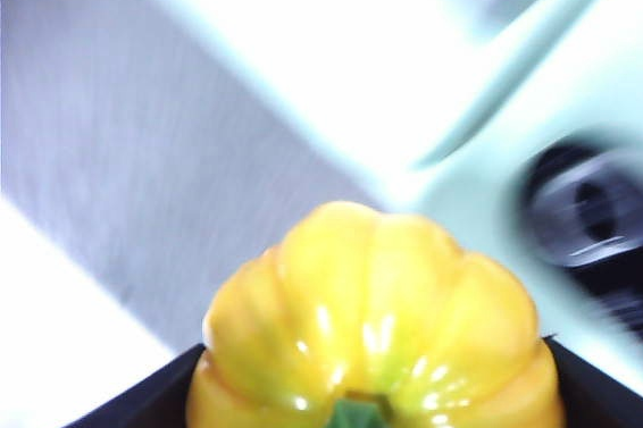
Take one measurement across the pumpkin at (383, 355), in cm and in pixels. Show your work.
True size ≈ 7.1 cm
Edges: (202, 355), (551, 355)
Apparent size = 551 - 202 = 349 px
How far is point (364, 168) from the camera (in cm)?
24.9
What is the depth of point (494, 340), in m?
0.09
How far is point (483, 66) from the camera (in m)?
0.20
